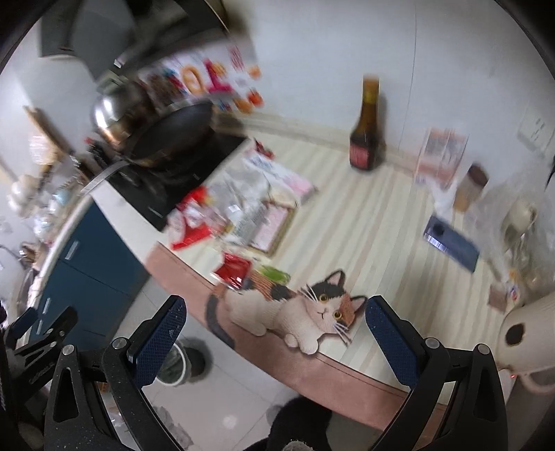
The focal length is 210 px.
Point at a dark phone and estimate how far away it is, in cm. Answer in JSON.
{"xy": [451, 243], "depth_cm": 34.8}
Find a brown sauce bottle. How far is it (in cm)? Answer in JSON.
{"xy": [368, 132], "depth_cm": 40.0}
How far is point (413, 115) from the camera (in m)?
0.343
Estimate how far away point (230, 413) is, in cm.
85.7
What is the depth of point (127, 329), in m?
1.200
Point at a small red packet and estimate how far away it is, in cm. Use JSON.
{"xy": [234, 269], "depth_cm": 41.9}
